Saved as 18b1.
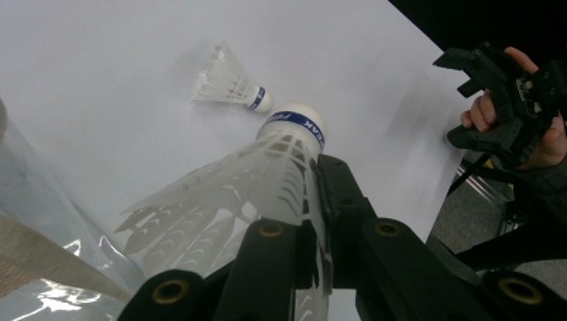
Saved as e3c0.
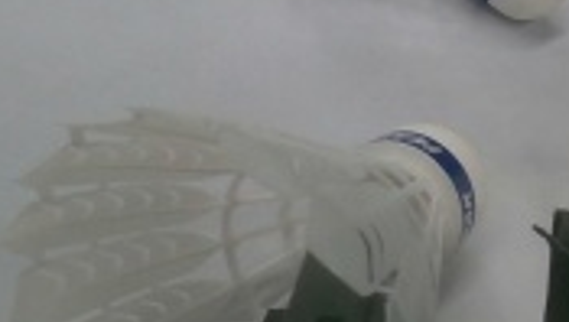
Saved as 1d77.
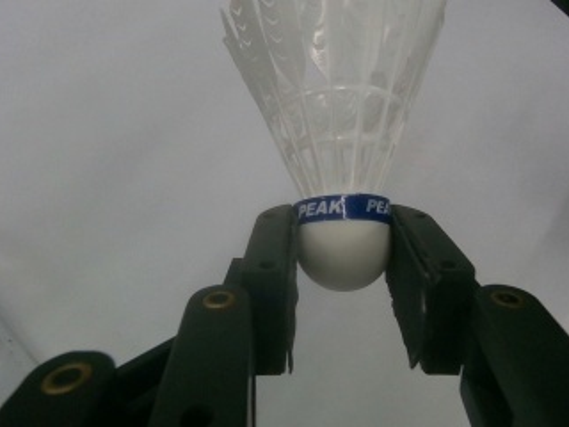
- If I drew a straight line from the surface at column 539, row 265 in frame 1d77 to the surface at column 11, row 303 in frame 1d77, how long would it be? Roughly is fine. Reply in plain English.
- Around 34 cm, point to point.
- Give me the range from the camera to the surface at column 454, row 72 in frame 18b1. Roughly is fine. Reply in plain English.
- I'd estimate 50 cm.
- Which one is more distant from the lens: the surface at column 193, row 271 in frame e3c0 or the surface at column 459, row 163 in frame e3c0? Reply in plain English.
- That's the surface at column 459, row 163 in frame e3c0.
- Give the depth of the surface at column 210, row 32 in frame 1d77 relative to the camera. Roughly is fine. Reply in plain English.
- Close to 28 cm.
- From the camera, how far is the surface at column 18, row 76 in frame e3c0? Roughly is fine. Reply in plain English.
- 16 cm.
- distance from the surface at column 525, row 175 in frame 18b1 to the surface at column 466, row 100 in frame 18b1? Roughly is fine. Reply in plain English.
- approx 15 cm
